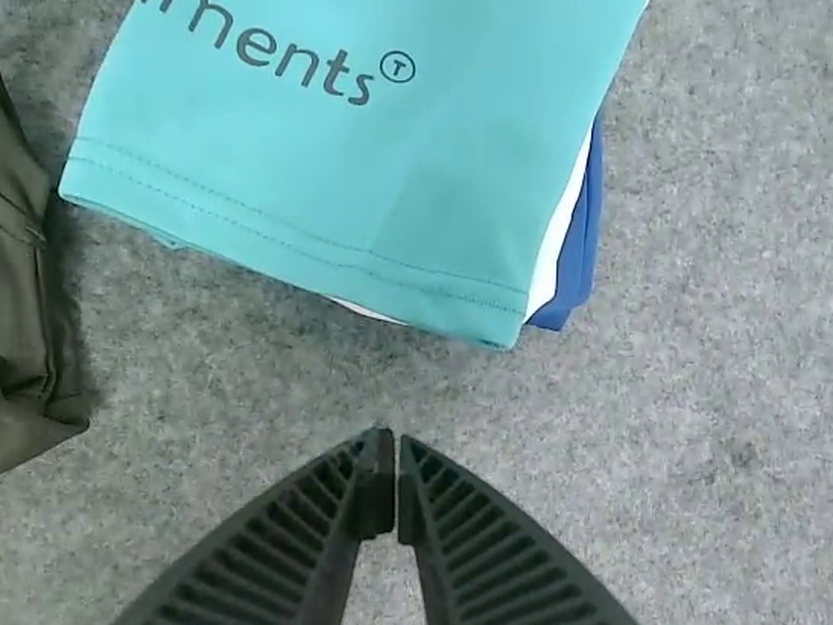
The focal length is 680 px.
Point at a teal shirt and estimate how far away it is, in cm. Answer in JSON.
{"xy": [395, 139], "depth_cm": 21.3}
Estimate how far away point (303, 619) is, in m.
0.084
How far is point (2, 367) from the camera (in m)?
0.222
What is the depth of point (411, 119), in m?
0.215
